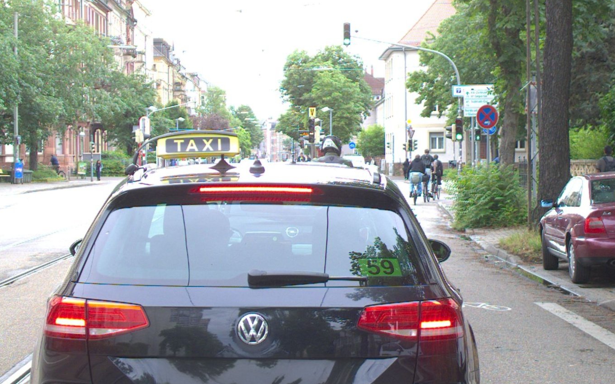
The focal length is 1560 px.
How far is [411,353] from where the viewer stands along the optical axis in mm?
5520

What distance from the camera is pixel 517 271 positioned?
2224 centimetres

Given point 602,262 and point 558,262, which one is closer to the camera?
point 602,262

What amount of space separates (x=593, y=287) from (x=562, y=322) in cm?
440

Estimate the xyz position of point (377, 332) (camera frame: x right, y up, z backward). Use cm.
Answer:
(25, -50, -557)

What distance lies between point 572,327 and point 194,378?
32.2 feet

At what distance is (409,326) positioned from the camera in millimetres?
5634

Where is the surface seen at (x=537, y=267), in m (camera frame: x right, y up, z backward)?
(3.42, -1.12, -23.14)

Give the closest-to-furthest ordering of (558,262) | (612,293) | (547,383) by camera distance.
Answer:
(547,383) → (612,293) → (558,262)

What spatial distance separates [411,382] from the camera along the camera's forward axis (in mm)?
5564

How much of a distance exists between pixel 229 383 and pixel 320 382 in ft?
1.07

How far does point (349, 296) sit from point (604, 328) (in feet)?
31.9

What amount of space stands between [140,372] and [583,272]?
15.2 meters

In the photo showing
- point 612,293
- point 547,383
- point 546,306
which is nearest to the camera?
point 547,383

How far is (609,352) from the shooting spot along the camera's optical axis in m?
13.0

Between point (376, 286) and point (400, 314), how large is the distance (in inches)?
5.2

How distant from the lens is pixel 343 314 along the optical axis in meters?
5.56

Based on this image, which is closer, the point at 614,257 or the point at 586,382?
the point at 586,382

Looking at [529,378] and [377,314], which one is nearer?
[377,314]

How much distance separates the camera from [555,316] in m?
15.8

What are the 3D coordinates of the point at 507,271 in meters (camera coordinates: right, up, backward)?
(2.84, -1.12, -22.14)

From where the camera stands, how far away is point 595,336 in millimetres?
14062

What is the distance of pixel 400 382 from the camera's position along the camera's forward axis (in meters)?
5.57
